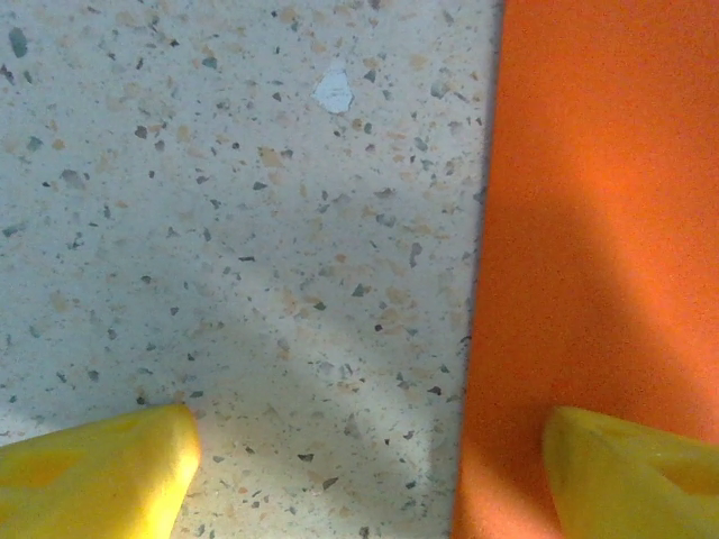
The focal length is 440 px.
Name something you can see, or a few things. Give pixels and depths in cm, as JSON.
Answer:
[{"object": "orange paper", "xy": [607, 225], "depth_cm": 9.1}]

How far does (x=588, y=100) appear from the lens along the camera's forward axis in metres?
0.089

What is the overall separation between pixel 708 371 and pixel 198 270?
11.1 cm

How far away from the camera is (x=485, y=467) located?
94 mm

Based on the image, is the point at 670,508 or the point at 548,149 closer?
the point at 670,508

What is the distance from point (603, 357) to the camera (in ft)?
0.305

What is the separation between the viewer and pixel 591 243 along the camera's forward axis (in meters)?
0.091

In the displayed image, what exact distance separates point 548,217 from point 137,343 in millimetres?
90

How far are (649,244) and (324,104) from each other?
0.244ft

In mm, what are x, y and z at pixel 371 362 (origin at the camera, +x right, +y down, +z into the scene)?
(2, 20, 92)

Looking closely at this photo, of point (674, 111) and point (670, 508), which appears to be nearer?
point (670, 508)

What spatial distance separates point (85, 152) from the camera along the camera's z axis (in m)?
0.088

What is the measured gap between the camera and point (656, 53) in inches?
3.51

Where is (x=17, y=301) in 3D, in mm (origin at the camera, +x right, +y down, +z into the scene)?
(-71, 7, 90)

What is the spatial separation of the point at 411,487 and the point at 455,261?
0.050m

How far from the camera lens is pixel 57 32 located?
0.285 feet

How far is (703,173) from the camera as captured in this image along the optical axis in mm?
91
